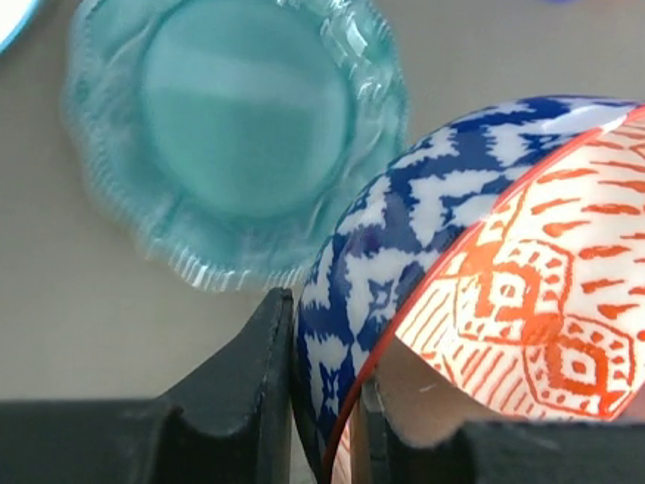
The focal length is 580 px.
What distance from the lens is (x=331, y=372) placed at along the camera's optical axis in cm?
9.5

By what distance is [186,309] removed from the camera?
326 mm

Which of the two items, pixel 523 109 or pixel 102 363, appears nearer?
pixel 523 109

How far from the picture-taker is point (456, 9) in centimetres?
41.9

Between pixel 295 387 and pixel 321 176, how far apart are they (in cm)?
25.7

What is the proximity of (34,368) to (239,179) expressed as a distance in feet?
0.476

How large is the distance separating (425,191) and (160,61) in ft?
0.819

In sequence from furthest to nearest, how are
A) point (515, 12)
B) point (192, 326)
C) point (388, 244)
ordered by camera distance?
point (515, 12) → point (192, 326) → point (388, 244)

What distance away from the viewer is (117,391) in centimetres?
30.8

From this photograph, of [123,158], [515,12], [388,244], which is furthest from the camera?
[515,12]

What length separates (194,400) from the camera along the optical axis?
7.9 centimetres

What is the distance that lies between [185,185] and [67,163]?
0.060 m

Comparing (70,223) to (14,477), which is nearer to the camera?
(14,477)

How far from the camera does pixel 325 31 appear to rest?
13.83 inches

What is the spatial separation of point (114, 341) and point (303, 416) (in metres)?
0.228

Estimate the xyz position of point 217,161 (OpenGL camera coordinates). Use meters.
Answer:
(-0.059, 0.045, -0.323)

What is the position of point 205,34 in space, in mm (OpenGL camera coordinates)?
(-65, 115, -315)

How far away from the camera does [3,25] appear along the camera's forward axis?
0.849ft

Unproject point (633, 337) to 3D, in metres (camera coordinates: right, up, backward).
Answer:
(0.086, -0.026, -0.159)

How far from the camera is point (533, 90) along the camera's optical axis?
0.466 m

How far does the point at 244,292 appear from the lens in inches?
13.51

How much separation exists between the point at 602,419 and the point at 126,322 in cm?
30.3

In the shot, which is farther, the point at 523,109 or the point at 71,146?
the point at 71,146
